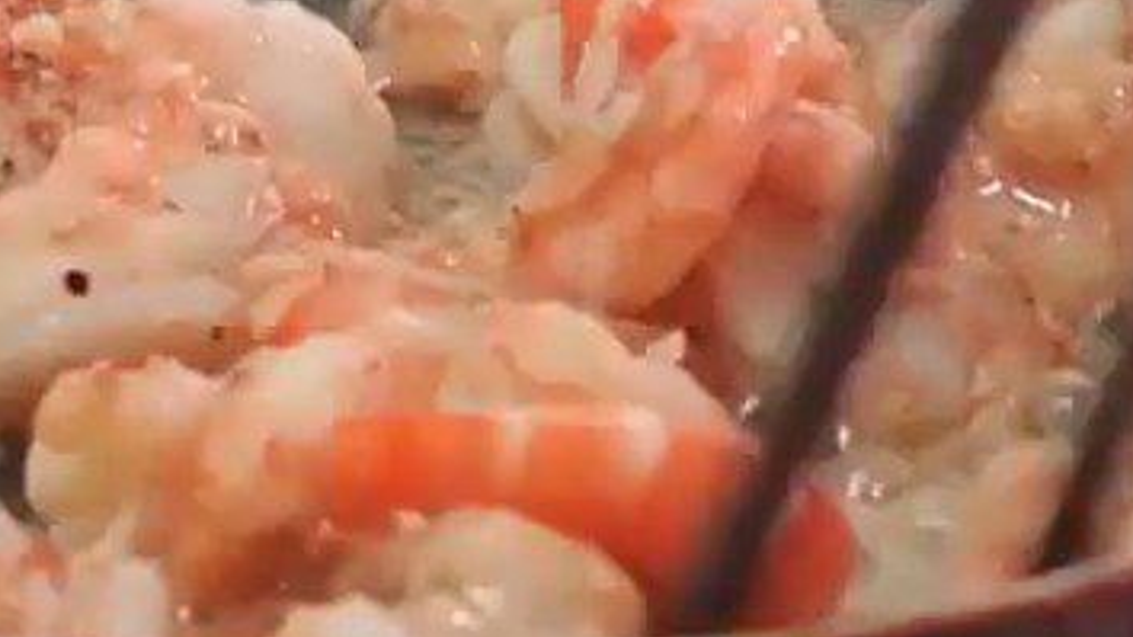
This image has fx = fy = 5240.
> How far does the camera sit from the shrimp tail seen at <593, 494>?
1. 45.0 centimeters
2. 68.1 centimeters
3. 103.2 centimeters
1.
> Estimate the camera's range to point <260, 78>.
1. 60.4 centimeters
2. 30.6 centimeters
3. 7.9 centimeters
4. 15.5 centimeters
1.
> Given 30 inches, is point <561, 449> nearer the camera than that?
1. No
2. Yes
2.
